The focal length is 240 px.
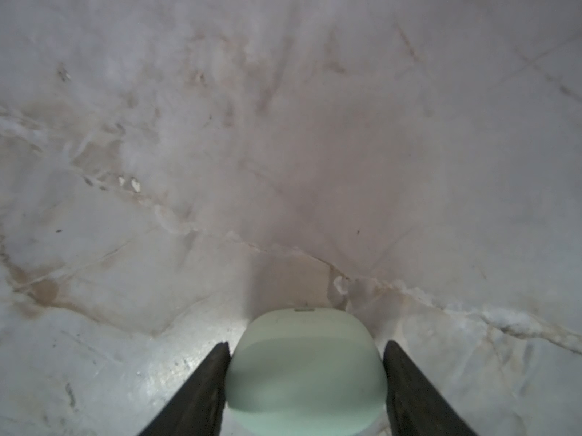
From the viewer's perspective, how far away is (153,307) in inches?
4.49

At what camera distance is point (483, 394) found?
0.110 meters

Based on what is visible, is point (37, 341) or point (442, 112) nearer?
point (442, 112)

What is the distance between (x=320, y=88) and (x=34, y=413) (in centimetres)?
19.6

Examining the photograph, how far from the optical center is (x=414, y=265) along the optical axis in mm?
102

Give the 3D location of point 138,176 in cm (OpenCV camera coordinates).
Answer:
(-6.2, -1.6, 10.5)

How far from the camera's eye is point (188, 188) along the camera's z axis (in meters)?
0.104

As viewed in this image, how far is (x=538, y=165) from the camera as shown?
91mm

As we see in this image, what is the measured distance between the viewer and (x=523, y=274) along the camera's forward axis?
9.9 centimetres

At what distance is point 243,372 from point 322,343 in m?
0.026

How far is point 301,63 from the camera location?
93 millimetres

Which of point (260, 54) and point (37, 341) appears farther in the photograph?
point (37, 341)

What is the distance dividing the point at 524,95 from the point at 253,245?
121 millimetres

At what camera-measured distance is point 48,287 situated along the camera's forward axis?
0.381 feet

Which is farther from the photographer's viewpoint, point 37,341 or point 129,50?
point 37,341

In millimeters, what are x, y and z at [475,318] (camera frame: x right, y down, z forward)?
(83, 42, 104)

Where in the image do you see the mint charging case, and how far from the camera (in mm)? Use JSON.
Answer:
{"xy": [305, 377], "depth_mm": 75}
